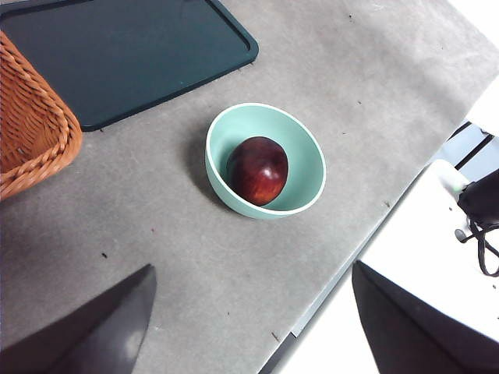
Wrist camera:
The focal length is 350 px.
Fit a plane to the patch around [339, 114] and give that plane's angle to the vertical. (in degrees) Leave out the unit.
90

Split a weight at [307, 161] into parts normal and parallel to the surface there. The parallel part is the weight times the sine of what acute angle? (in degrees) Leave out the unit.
67

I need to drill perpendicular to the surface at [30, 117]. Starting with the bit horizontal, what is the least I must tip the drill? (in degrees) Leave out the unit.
24

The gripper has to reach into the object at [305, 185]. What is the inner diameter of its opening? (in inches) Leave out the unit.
4.5

